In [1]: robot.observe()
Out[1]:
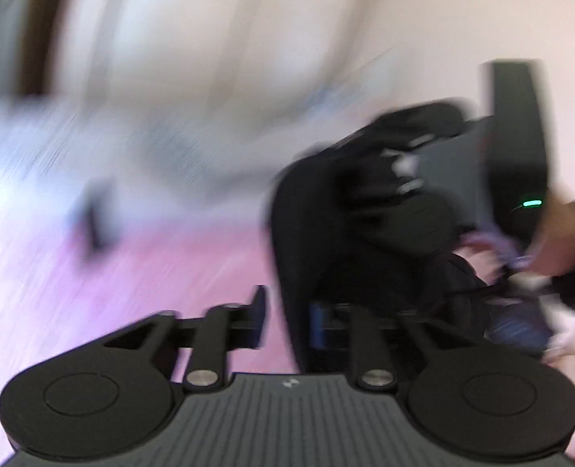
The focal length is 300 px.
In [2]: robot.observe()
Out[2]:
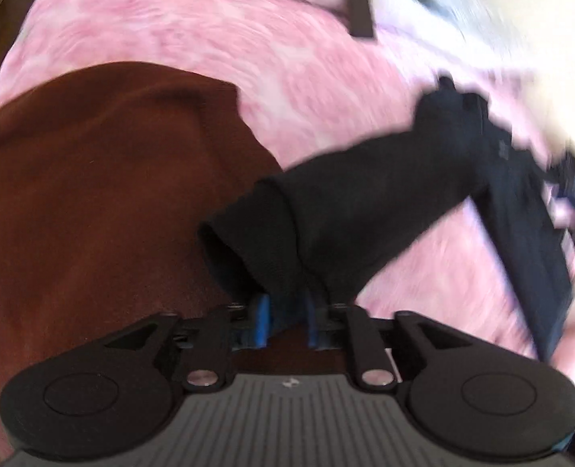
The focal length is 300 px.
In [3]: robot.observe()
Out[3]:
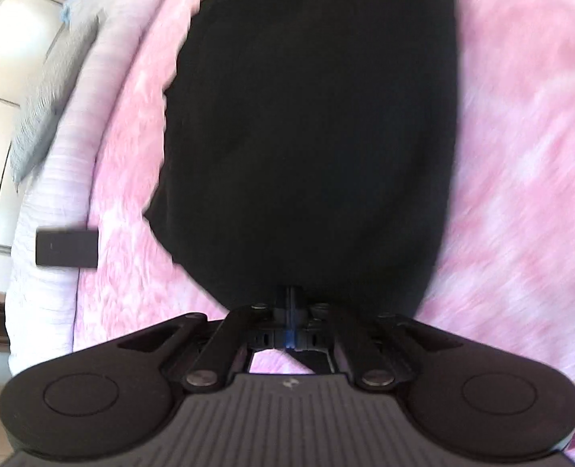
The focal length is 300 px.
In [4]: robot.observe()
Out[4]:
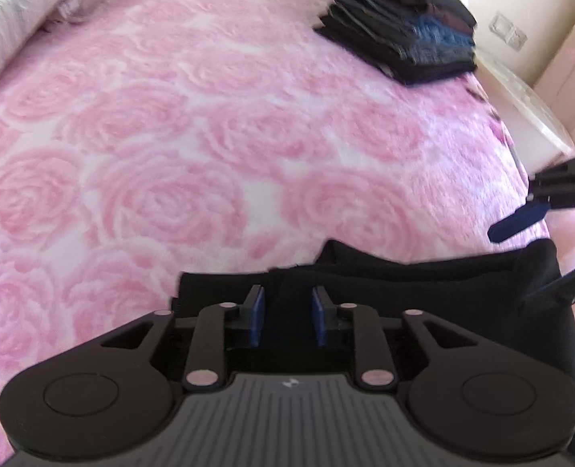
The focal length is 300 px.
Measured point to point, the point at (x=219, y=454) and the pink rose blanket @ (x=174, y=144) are 264 mm apart.
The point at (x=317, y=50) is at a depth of 422 mm.
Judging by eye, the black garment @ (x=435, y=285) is 177 mm from the camera.
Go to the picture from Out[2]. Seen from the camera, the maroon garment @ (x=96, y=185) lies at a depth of 157 mm.
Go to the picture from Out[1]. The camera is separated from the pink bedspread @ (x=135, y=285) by 565 mm.
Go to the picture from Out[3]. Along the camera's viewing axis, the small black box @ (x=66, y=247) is 431 mm out.
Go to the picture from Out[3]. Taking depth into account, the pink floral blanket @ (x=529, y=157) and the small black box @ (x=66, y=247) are 615 mm apart.
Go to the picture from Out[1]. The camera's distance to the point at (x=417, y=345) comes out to 72 mm.
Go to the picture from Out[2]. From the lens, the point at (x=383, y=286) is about 276 mm away.
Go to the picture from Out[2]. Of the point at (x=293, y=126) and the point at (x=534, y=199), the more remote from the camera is the point at (x=534, y=199).
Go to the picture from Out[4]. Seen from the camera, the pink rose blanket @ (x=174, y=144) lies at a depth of 256 mm.
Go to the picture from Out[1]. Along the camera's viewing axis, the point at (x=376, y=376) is 62 mm out.
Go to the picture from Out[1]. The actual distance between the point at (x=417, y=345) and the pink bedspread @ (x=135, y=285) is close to 615 mm.
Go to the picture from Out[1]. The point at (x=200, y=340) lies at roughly 79 mm from the camera.
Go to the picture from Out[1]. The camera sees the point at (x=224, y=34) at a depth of 1539 mm.
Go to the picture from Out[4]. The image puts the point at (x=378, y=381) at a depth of 59 mm.
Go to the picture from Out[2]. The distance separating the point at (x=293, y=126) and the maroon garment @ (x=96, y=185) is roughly 221 mm.
